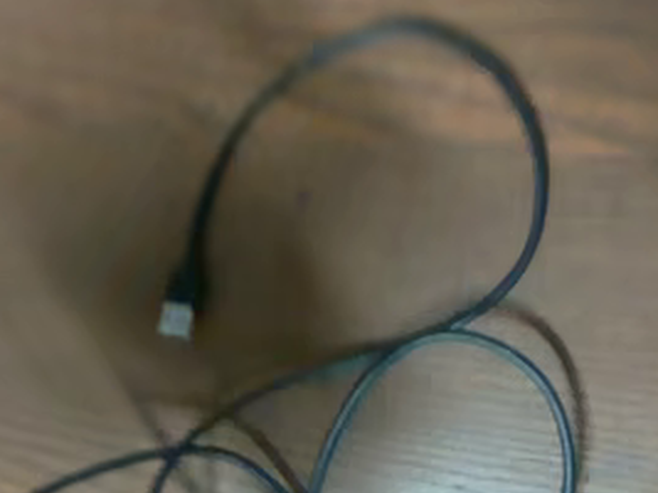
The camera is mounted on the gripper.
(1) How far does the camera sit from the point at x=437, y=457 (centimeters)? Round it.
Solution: 32
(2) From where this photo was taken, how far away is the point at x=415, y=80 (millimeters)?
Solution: 349
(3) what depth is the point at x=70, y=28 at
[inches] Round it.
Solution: 16
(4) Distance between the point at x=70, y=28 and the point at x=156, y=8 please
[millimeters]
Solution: 47
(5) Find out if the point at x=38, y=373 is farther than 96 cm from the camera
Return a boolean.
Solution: False
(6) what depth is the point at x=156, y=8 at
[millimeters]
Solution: 401
